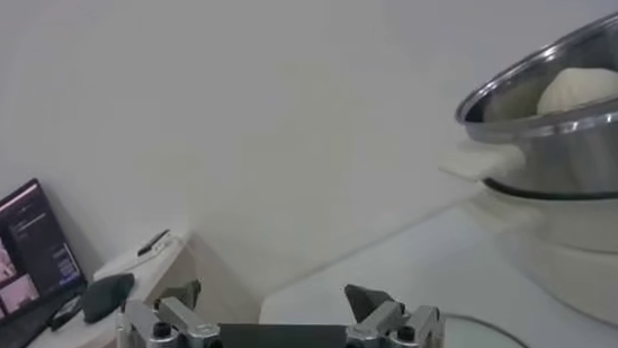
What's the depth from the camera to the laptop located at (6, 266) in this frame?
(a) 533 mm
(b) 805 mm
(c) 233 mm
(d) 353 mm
b

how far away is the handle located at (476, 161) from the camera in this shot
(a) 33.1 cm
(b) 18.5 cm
a

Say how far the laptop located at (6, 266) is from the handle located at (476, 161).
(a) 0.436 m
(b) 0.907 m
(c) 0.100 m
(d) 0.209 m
b

